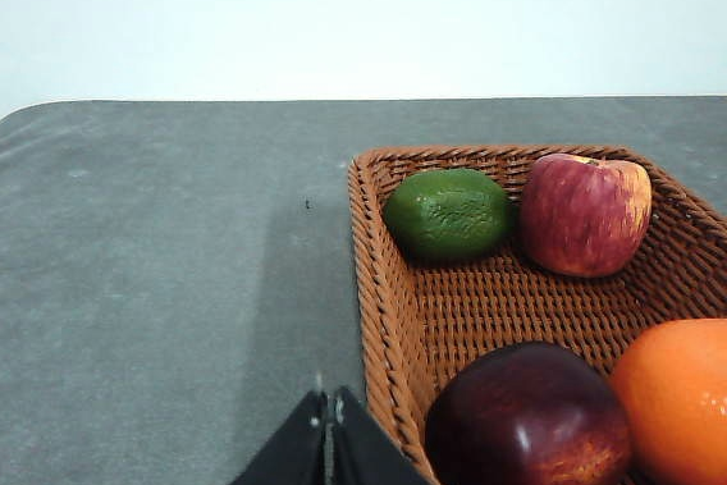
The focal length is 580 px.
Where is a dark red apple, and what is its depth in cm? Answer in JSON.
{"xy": [529, 428], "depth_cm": 18.8}
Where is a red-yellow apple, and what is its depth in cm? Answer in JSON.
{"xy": [585, 211], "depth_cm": 31.9}
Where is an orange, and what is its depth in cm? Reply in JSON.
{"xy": [676, 402], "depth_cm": 20.3}
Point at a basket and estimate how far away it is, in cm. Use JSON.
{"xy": [388, 293], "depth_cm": 25.7}
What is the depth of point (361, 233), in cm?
30.0
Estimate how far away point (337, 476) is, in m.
0.105
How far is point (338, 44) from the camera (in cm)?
68.3
